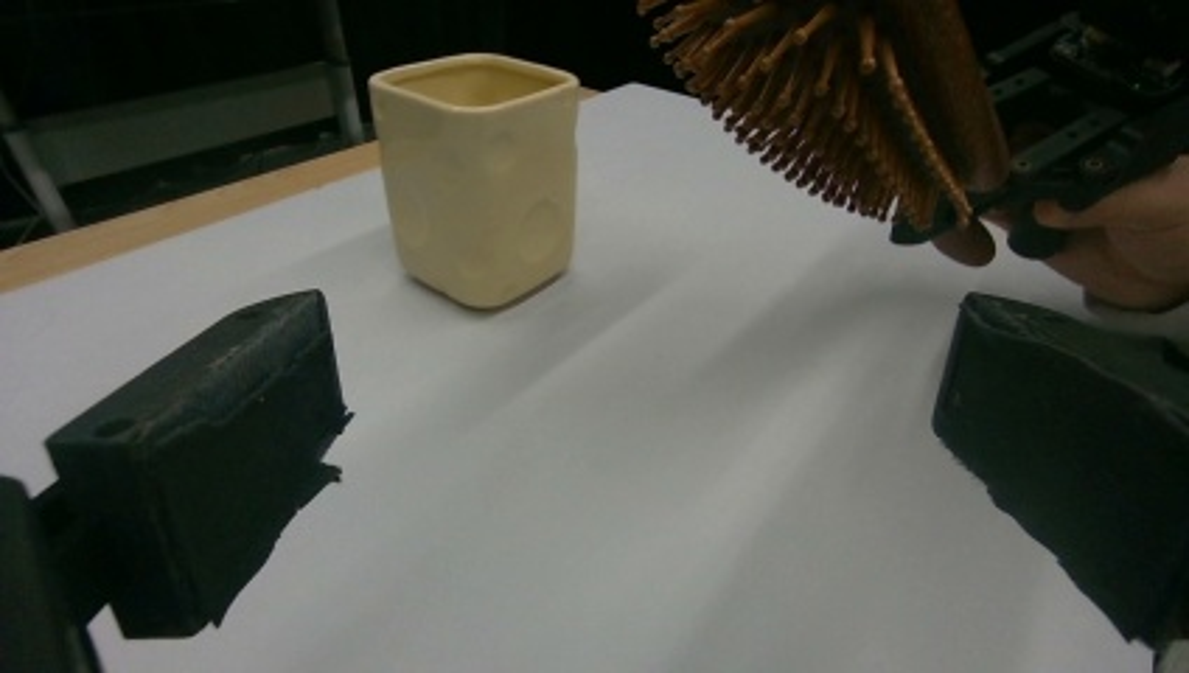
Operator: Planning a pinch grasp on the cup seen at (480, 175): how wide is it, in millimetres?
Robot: ~96 millimetres
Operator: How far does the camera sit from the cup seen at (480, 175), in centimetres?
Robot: ~27.2 centimetres
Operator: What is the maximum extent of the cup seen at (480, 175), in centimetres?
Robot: ~13.9 centimetres
